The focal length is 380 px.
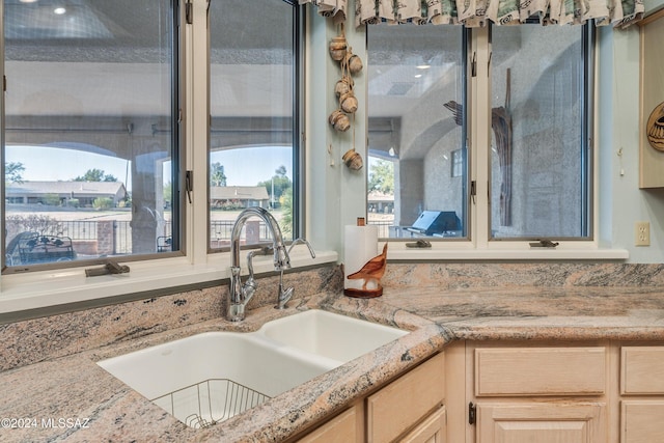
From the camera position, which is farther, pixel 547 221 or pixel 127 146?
pixel 547 221

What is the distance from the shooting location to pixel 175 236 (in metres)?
1.39

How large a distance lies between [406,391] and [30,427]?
796 millimetres

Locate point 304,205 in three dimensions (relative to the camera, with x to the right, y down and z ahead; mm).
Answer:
(-130, -74, 1812)

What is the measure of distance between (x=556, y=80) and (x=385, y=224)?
1144 mm

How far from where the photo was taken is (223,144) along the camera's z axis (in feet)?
5.02

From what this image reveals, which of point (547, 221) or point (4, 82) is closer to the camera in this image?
point (4, 82)

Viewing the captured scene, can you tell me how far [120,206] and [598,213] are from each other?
83.1 inches

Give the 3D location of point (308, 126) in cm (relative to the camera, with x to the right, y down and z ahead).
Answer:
(-11, -45, 181)

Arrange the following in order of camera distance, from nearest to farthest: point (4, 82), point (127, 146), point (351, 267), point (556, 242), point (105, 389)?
point (105, 389), point (4, 82), point (127, 146), point (351, 267), point (556, 242)

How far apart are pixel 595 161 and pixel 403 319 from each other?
4.60 feet

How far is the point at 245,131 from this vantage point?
161 cm

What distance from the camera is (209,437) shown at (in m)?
0.61

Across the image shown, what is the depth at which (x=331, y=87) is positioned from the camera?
176 centimetres

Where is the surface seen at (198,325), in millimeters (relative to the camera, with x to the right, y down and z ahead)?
(-419, 326, 1205)

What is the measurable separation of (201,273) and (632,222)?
1.91m

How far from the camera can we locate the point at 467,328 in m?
1.17

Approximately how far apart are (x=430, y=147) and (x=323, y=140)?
56 centimetres

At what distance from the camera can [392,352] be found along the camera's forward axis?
97 centimetres

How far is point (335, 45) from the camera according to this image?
5.64 ft

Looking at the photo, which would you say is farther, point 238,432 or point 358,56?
point 358,56

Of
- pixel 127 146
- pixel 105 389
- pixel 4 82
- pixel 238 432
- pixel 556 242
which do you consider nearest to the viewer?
pixel 238 432

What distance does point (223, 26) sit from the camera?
5.02 feet
